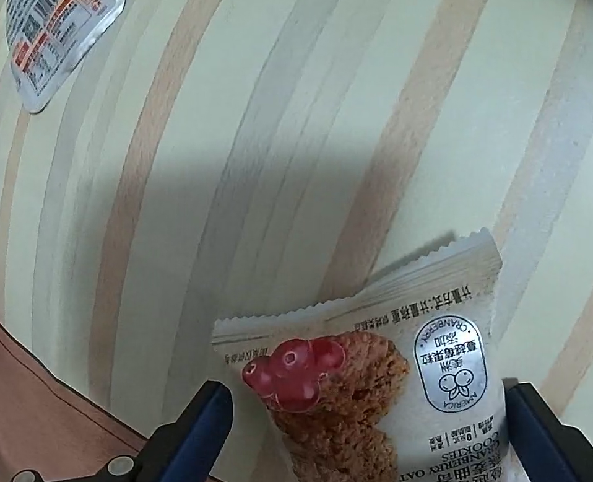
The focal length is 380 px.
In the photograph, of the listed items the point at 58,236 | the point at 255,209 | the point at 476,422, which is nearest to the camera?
the point at 476,422

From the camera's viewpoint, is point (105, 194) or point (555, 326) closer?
point (555, 326)

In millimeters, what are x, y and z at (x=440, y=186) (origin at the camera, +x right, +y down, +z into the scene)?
(38, -15, 96)

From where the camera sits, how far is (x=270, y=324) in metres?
0.110

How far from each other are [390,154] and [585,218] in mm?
59

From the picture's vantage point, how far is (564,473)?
56mm

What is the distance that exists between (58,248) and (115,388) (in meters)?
0.061

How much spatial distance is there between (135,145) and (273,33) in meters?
0.057

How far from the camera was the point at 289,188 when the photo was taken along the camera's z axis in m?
0.107

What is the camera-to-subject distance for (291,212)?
0.354 ft

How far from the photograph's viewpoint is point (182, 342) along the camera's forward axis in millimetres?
125

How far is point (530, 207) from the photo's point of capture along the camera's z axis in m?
0.089

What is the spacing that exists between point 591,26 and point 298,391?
0.455 feet

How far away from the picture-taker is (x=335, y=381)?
9.4 cm

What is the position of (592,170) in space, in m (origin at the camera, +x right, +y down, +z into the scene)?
(0.081, -0.023, 0.083)

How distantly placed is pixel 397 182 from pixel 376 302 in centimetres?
3.2

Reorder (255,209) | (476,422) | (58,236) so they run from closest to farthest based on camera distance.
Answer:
(476,422) → (255,209) → (58,236)

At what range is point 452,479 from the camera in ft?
0.293

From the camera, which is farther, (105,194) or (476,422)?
(105,194)

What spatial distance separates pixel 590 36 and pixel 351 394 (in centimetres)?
12.7

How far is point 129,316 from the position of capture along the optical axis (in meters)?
0.130

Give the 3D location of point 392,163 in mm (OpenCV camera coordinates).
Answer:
(25, -21, 99)

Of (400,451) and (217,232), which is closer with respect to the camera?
(400,451)
